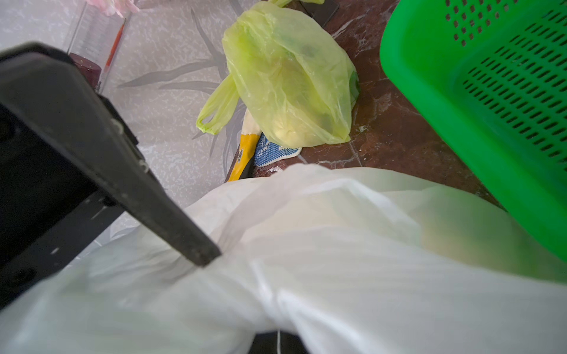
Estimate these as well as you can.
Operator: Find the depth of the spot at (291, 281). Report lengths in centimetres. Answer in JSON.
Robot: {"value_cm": 9.0}
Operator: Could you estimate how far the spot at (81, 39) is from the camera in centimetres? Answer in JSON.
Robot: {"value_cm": 41.4}
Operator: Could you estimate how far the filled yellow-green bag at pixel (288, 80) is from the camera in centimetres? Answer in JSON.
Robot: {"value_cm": 28.0}
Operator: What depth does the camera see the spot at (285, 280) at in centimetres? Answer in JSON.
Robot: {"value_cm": 9.0}
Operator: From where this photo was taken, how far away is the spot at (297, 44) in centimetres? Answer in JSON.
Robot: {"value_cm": 25.9}
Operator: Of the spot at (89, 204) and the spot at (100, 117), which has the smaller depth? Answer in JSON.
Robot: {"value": "spot at (100, 117)"}
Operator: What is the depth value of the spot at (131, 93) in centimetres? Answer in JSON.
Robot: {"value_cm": 48.7}
